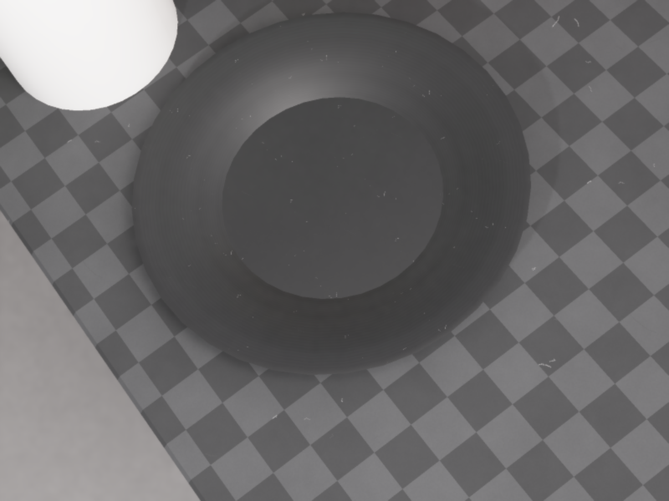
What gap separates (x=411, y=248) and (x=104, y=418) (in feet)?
2.983

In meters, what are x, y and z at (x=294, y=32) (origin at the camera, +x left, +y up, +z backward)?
(0.019, 0.106, -0.593)

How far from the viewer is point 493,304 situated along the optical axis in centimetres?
54.3

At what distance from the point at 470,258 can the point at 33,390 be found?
98.1cm

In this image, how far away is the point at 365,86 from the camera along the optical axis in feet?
1.926

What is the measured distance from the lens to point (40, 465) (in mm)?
1380

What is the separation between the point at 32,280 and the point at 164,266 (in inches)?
37.91

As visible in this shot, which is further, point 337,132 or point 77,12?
point 337,132

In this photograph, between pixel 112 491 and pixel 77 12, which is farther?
pixel 112 491

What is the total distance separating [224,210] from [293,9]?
11.6 cm

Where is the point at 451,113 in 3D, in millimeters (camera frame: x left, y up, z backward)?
(-55, 64, -571)

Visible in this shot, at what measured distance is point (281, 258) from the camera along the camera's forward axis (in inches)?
22.06

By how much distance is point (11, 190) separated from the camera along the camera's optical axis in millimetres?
598

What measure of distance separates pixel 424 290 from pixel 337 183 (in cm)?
7.1

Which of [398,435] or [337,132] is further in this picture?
[337,132]

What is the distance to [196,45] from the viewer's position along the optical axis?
2.023 feet

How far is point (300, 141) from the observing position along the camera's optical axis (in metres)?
0.583

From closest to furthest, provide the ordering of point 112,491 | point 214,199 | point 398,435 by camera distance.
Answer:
point 398,435 → point 214,199 → point 112,491

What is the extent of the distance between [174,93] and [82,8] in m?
0.066

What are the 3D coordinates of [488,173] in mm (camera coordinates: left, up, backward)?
(-70, 35, -554)

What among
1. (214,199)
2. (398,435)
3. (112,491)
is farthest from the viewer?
(112,491)

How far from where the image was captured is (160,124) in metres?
0.582

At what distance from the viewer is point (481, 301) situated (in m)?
0.526
